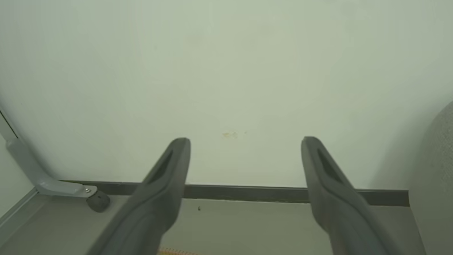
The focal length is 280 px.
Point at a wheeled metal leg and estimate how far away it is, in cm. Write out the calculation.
Pixel: (53, 187)
Edges: (10, 153), (102, 211)
Span in the image = √((102 − 10)² + (211 − 153)²) = 109 px
Real span ≈ 29.3 cm
Depth = focal length × real span / span in the image = 280 × 29.3 / 109 = 75.3 cm
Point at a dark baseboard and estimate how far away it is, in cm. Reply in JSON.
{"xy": [240, 193], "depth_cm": 71.7}
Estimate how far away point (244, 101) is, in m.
0.571
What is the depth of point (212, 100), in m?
0.586
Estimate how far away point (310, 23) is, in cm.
46.1
